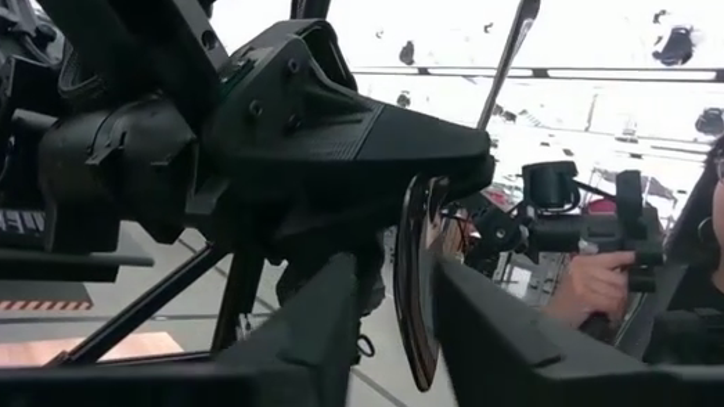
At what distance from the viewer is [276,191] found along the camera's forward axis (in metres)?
0.15

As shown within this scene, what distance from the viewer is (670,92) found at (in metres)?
3.32

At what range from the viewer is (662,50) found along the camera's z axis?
3237mm

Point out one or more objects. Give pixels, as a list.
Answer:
- dark spoon (505,58)

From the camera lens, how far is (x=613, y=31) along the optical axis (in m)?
3.36

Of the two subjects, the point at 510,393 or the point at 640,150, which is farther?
the point at 640,150

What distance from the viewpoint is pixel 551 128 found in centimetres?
382.8

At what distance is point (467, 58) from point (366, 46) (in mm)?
1071

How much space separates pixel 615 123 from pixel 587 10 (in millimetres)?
907

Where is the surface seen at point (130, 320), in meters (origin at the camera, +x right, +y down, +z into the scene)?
(-0.264, 0.134, 0.506)

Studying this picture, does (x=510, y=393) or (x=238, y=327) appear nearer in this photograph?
(x=510, y=393)

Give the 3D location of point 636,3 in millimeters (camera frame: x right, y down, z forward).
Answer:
(1999, -1460, 3245)

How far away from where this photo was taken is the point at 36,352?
1.764ft

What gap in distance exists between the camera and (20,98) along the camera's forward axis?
8.30 inches

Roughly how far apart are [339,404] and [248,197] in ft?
0.29

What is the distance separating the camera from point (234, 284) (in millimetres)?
603

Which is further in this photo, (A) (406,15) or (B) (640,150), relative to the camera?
(A) (406,15)

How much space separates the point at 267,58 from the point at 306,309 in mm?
103
